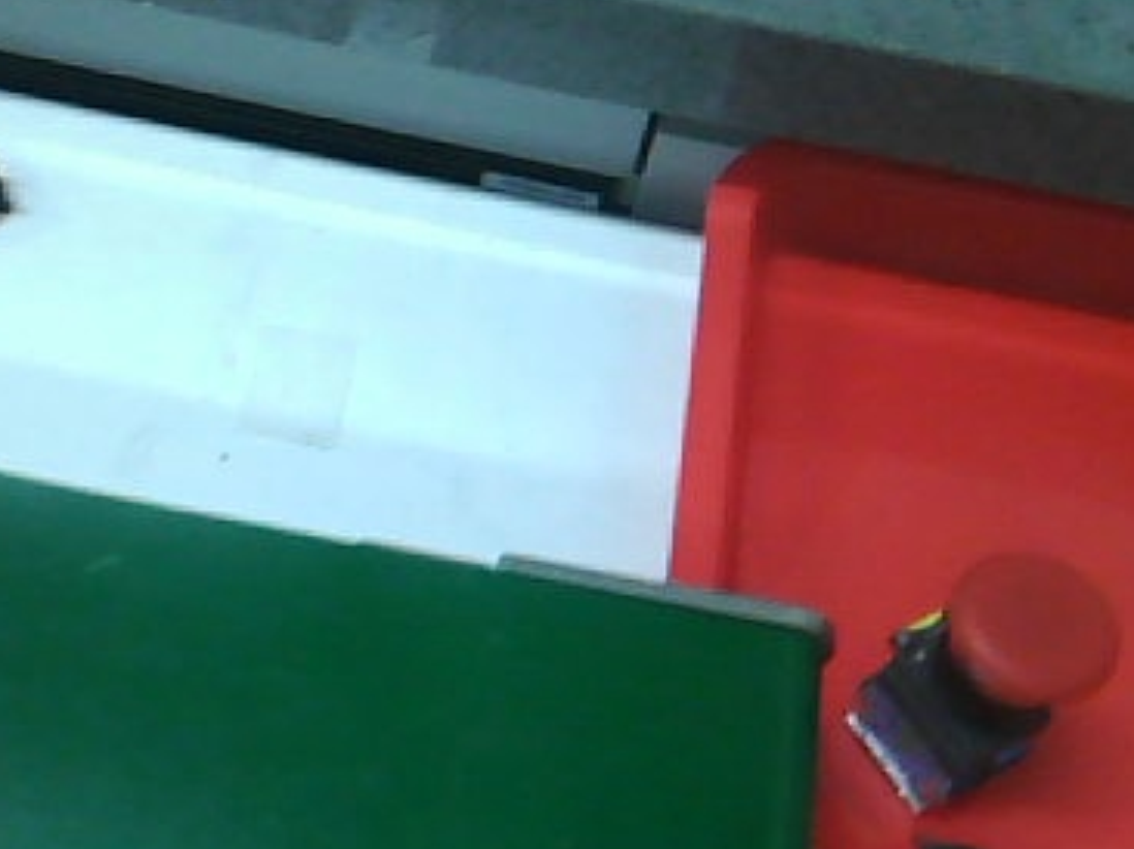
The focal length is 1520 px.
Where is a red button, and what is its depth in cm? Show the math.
Location: (993, 670)
Opposite edges: (949, 630), (1120, 630)
Size in the image = 1120 − 949 = 171 px
Actual size ≈ 3.8 cm
Distance from the camera = focal length × actual size ÷ size in the image = 1520 × 3.8 ÷ 171 = 33.8 cm
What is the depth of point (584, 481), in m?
0.44
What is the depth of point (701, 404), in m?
0.42
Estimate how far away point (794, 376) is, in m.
0.47
